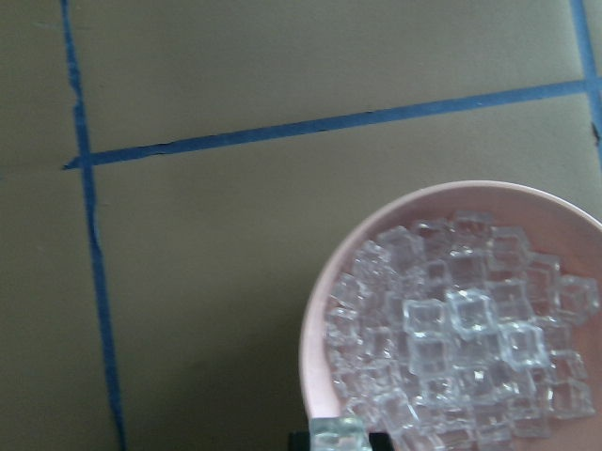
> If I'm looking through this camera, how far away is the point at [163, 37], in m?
Somewhere near 0.352m.
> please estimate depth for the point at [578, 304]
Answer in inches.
I'd say 10.7in.
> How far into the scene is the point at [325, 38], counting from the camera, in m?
Approximately 0.347m.
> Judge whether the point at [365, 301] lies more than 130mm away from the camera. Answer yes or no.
Yes
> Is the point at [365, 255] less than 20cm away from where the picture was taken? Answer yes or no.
No
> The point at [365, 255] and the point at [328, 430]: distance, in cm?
That's roughly 14.8cm.
